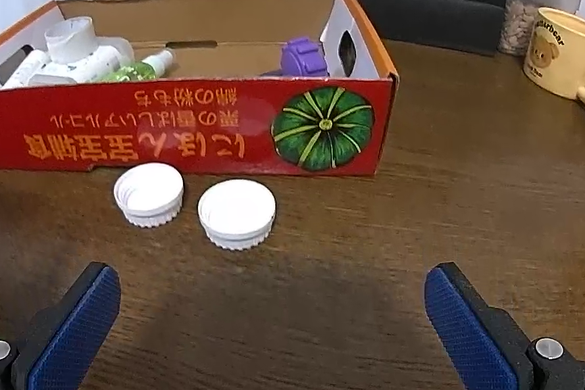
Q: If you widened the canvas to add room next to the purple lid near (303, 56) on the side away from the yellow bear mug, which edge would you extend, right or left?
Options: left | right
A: left
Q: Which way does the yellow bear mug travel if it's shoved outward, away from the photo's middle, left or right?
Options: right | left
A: right
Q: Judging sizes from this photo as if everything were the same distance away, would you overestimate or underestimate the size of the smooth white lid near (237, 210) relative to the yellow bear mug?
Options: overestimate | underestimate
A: overestimate
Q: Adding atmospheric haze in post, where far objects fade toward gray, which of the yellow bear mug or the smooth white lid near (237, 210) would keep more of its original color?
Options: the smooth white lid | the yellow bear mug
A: the smooth white lid
